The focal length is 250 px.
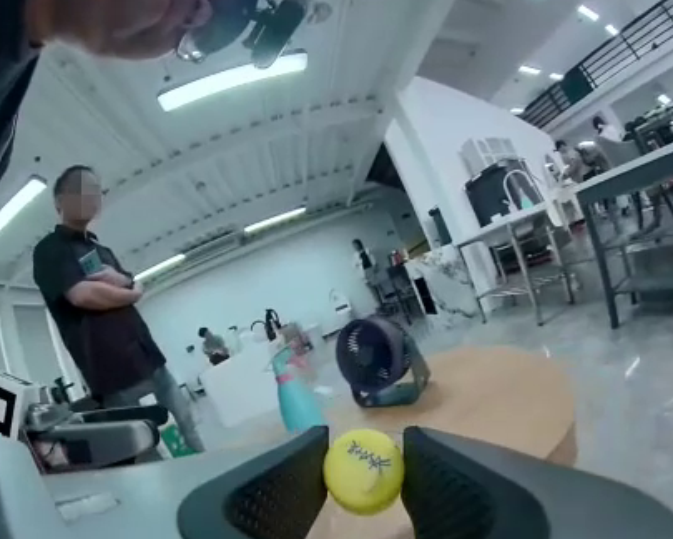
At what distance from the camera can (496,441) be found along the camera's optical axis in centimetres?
22.6

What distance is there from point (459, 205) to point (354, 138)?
6.919 ft

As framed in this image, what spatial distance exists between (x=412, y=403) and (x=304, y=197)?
4.478 metres

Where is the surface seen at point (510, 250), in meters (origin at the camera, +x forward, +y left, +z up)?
(2.038, -1.619, 0.224)

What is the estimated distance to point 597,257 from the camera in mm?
893

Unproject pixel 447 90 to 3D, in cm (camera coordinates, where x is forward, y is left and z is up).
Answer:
(366.0, -177.5, 311.8)

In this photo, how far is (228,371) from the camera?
82.59 inches

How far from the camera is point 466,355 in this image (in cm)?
50.8

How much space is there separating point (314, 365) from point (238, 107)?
3.181 metres

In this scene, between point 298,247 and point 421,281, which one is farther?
point 298,247

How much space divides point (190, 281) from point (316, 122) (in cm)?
391.1

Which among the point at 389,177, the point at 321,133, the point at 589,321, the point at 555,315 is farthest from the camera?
the point at 389,177

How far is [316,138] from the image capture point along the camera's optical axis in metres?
3.375

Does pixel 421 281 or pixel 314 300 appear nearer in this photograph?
pixel 421 281

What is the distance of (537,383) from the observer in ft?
0.930

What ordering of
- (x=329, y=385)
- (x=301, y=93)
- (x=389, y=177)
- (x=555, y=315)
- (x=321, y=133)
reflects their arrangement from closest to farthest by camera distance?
(x=555, y=315) → (x=329, y=385) → (x=301, y=93) → (x=321, y=133) → (x=389, y=177)

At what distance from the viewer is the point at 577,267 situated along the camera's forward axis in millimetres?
1325

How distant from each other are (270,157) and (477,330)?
10.954ft

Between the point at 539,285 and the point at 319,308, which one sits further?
the point at 319,308

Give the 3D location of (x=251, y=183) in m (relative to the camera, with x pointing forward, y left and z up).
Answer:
(3.865, 1.321, 1.339)

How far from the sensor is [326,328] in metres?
4.937

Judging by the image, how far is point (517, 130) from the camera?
3787 millimetres

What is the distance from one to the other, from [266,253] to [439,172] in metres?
3.716
